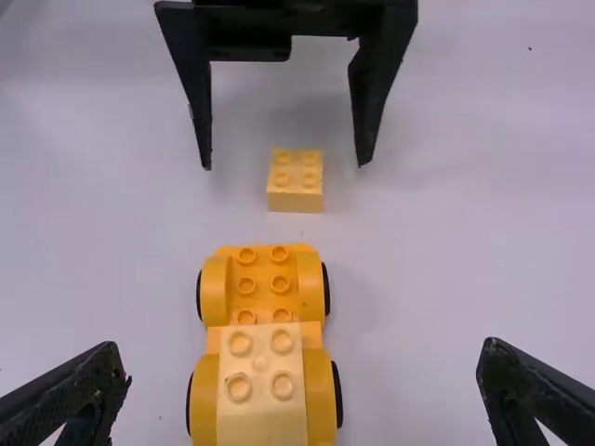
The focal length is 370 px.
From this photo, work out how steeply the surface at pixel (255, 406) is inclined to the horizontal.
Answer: 1 degree
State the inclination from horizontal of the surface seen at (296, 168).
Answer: 2 degrees
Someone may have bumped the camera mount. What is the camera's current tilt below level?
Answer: 56 degrees
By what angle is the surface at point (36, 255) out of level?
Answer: 0 degrees
